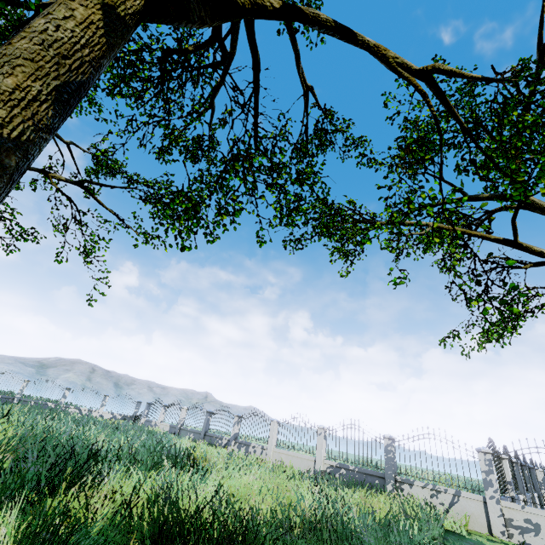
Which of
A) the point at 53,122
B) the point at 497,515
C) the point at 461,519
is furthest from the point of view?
the point at 461,519

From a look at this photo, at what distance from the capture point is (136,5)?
161 inches

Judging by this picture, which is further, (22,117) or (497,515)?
(497,515)

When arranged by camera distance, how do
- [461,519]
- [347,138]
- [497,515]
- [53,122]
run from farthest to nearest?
[347,138] > [461,519] > [497,515] > [53,122]

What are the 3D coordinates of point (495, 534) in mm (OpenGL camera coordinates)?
(6684, -7860, -8180)

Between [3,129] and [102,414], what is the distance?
29.4 m

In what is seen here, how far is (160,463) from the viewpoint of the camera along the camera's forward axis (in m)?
7.58

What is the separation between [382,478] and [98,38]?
14902 mm

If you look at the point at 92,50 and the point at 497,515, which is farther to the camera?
the point at 497,515

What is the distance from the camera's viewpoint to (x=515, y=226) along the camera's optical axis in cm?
1695

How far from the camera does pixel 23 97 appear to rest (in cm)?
289

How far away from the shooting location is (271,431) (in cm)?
1514

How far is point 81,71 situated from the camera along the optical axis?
342 cm

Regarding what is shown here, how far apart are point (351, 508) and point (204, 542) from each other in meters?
4.33

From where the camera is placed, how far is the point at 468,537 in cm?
744

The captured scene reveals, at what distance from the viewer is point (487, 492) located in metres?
8.67

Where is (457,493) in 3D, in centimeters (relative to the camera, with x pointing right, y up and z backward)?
(623, -743, -916)

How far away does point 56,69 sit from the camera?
10.4 feet

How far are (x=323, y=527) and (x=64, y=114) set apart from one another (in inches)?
310

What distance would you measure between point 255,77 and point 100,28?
4995 mm

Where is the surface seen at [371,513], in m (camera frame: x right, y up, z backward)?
(2.34, -5.68, -6.43)

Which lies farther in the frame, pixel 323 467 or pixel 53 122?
pixel 323 467

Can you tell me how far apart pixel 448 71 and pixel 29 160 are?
1086cm
